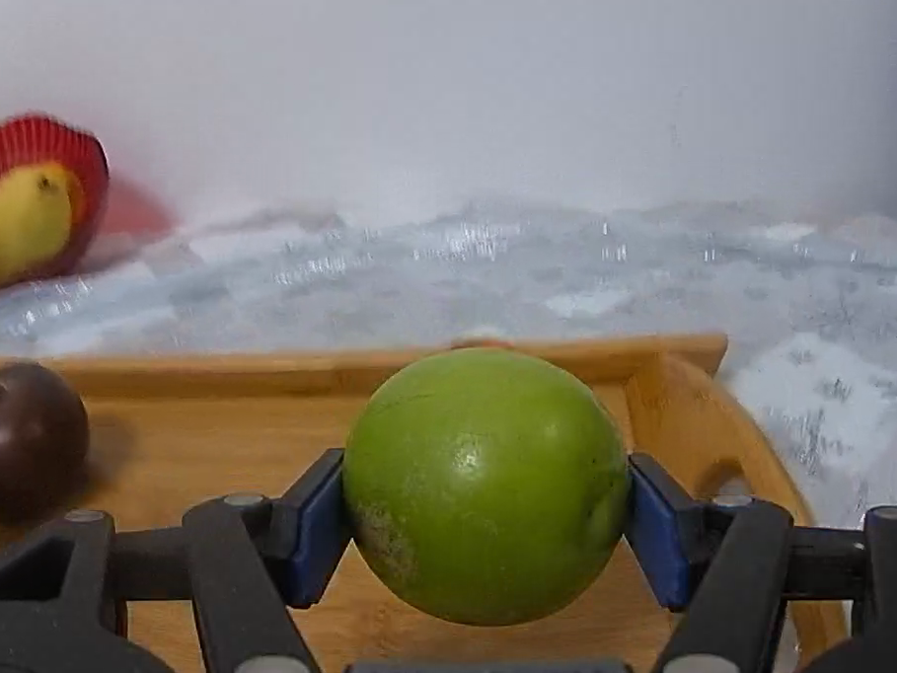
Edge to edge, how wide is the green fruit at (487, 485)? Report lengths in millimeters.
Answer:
49
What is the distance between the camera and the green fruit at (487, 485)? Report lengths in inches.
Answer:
4.3
